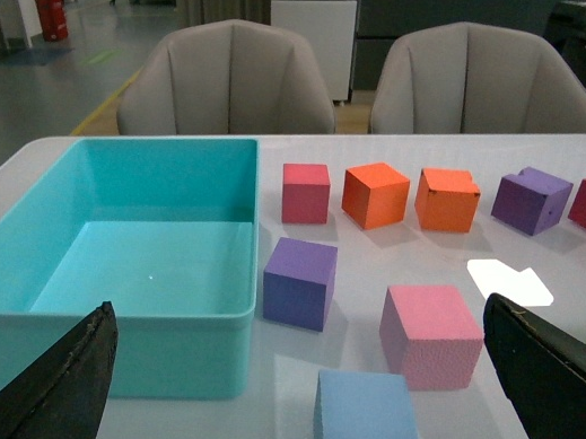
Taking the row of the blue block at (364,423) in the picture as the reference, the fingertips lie above it.
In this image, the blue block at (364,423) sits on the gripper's right.
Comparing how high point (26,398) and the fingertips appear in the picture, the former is lower.
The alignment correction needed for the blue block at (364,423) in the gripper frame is 2.5 inches right and 7.4 inches down.
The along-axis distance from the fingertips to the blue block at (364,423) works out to 3.8 inches.
